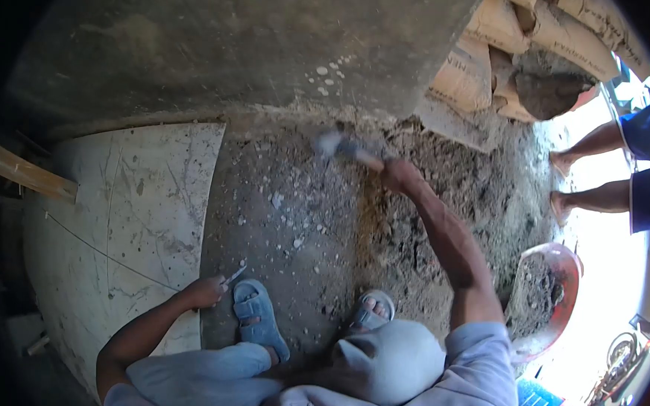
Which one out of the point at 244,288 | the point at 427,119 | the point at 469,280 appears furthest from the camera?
the point at 244,288

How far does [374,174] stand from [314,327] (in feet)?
1.468

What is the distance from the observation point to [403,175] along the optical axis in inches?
18.29

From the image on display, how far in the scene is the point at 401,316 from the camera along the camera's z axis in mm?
564

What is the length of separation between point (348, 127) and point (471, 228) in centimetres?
46.0

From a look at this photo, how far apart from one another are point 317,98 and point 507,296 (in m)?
0.852

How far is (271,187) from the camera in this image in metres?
0.613

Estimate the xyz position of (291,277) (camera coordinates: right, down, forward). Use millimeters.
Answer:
(-90, 195, 579)

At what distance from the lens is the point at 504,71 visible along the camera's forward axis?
382 mm

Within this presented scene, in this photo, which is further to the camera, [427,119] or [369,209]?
[369,209]

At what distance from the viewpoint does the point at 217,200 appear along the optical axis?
1.993ft

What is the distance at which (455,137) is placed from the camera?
0.486 metres

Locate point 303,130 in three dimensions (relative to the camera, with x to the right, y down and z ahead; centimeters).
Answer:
(-6.1, -20.1, 61.5)

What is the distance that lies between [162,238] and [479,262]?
791mm

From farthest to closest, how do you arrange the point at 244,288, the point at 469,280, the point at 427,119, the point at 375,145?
the point at 375,145, the point at 244,288, the point at 427,119, the point at 469,280

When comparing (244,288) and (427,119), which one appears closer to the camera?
(427,119)

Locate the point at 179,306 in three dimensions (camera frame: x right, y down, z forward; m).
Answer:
(-0.287, 0.197, 0.349)

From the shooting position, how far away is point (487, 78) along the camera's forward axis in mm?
358

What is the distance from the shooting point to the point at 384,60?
0.855 feet

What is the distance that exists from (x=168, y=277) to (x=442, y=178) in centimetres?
86.3

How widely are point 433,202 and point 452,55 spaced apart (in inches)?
12.32

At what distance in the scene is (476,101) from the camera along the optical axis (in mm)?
400

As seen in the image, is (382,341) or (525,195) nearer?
(382,341)
